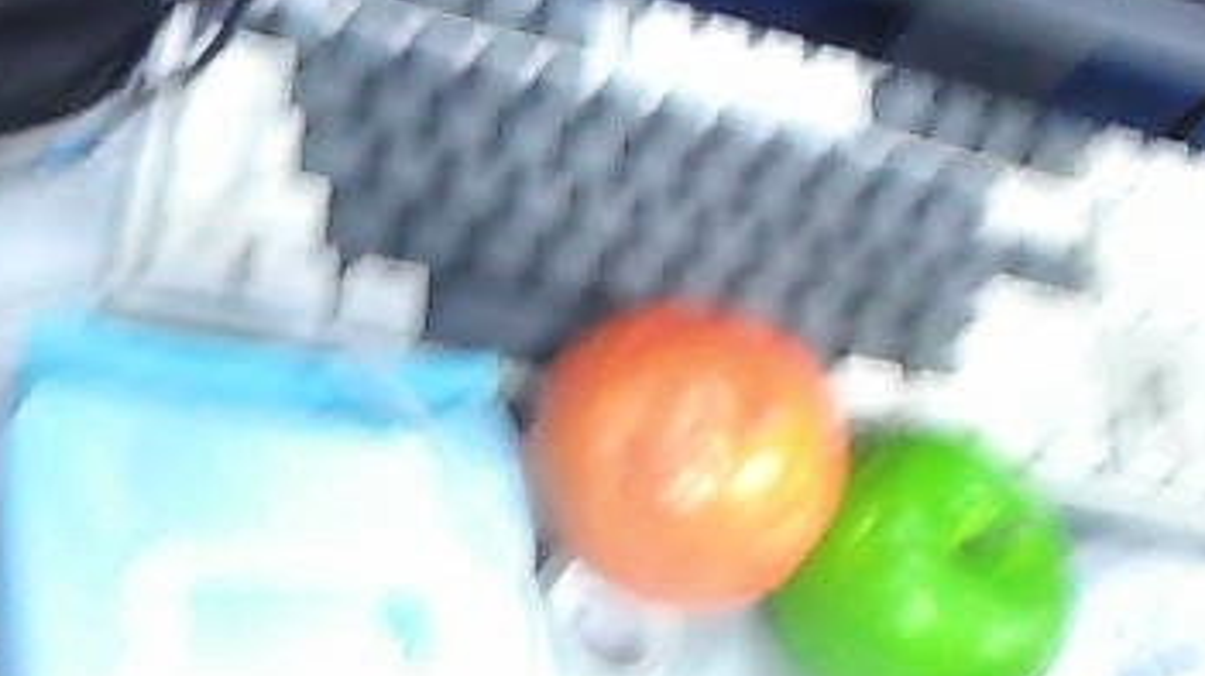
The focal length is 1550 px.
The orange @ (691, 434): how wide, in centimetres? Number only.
7.4
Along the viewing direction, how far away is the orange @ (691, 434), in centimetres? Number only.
35.5
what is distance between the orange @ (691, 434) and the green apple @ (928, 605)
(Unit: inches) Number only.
3.3
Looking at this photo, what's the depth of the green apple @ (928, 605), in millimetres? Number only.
389
